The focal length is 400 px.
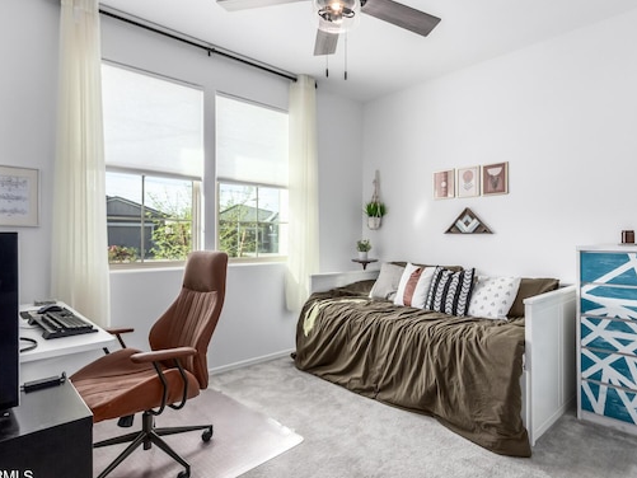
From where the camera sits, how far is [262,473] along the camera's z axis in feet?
6.74

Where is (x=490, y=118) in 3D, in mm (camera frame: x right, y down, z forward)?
(1562, -1091, 3448)

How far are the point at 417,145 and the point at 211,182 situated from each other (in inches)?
82.9

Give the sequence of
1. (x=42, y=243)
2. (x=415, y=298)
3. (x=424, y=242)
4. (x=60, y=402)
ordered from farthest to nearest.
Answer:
(x=424, y=242) > (x=415, y=298) > (x=42, y=243) > (x=60, y=402)

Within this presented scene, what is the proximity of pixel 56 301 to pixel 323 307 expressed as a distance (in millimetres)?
1927

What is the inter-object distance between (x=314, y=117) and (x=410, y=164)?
1119 mm

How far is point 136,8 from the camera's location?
292 centimetres

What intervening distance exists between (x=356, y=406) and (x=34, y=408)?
2077mm

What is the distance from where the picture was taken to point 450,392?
8.12ft

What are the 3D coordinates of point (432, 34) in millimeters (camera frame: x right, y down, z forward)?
(914, -1622, 3039)

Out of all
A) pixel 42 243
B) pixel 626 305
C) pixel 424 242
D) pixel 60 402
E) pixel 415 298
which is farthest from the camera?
pixel 424 242

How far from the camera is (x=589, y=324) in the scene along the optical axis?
8.08 feet

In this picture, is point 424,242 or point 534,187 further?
point 424,242

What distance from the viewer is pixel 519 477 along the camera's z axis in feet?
6.34

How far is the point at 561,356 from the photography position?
101 inches

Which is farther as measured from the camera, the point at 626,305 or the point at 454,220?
the point at 454,220

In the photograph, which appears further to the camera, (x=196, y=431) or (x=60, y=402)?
(x=196, y=431)

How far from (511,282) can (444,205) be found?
3.71 ft

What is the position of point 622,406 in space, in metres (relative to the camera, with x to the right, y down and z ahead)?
(1.87, 1.03, 2.31)

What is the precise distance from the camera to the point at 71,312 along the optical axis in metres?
2.26

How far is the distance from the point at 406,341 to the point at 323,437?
844mm

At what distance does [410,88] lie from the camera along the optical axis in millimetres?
4144

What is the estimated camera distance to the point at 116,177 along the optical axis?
3.08 metres
